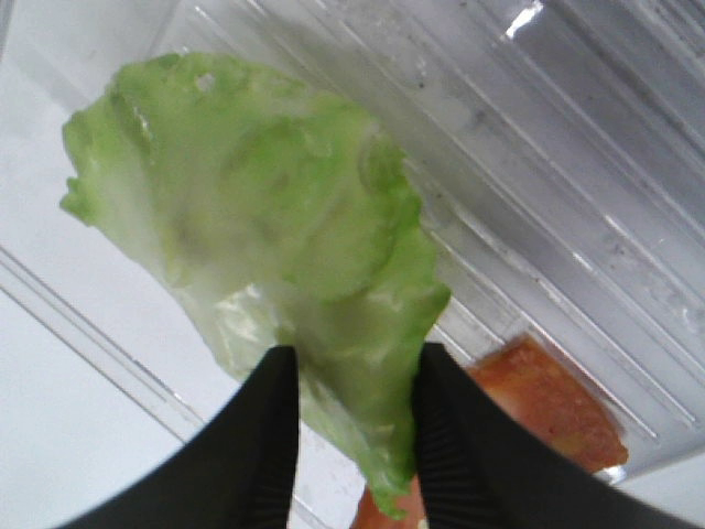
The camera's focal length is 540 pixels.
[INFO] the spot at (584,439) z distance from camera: 14.7cm
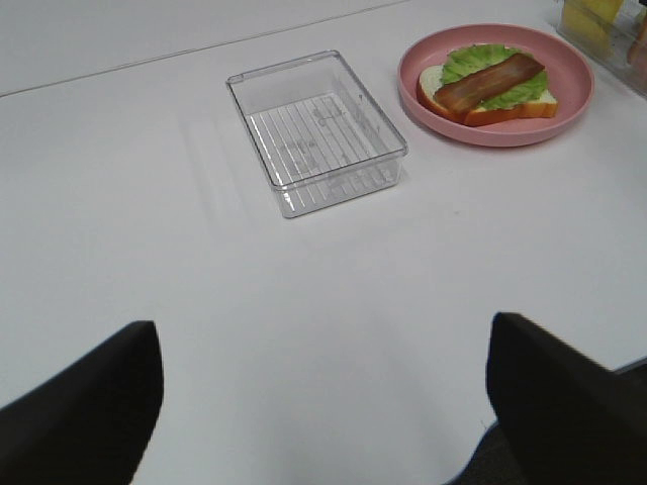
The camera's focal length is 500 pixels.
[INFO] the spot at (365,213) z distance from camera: 47.6cm
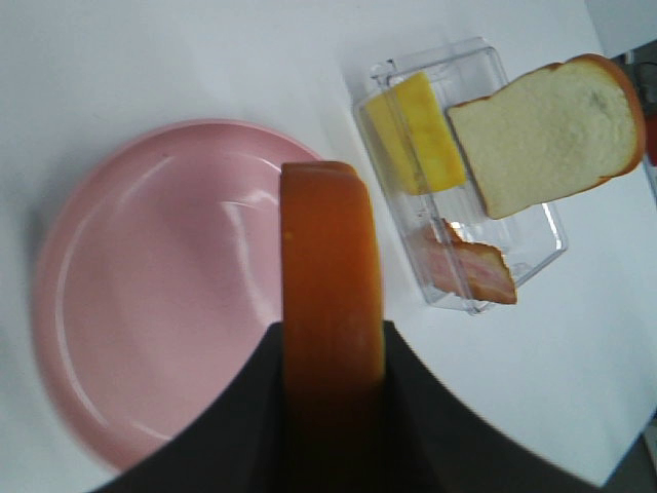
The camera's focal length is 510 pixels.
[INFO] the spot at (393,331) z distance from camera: 11.0cm
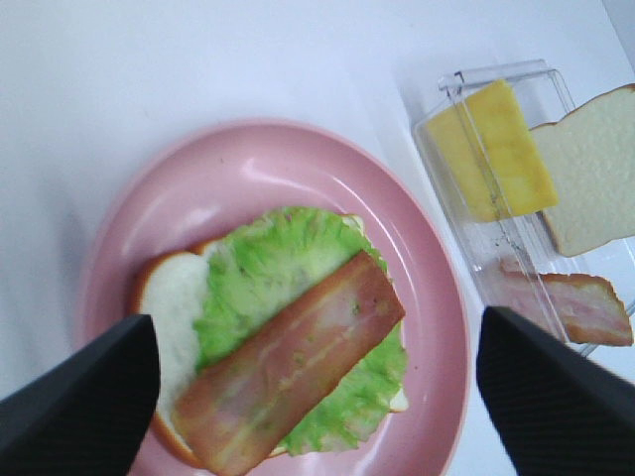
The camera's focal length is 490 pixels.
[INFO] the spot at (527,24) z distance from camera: 48.2cm
